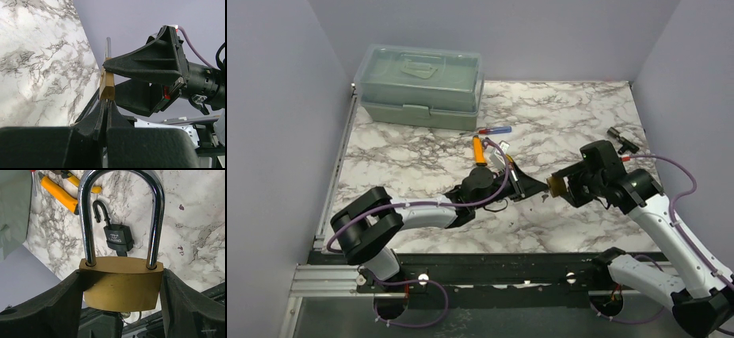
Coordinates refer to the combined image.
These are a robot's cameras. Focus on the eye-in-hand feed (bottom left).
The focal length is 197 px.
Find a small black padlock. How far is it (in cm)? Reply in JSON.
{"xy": [118, 237], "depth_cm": 38.3}
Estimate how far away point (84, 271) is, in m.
0.130
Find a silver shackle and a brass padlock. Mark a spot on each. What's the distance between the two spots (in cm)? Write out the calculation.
Silver shackle: pixel (158, 208), depth ≈ 10.4 cm
Brass padlock: pixel (122, 290), depth ≈ 13.4 cm
Difference in the image plane ≈ 5.4 cm
Depth difference = 13.4 - 10.4 = 3.0 cm
Total distance = sqrt(difference in the image plane^2 + depth difference^2) = sqrt(5.4^2 + 3.0^2) = 6.2 cm
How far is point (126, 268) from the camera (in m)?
0.132
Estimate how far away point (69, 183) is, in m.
0.405
